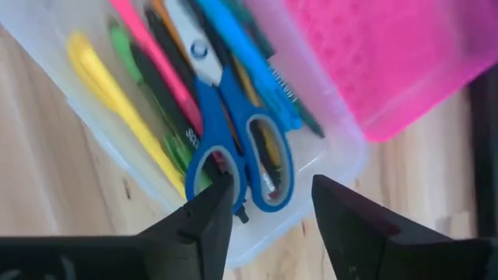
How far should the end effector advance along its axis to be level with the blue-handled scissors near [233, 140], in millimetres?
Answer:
approx. 58 millimetres
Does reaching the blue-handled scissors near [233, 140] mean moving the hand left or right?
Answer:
left
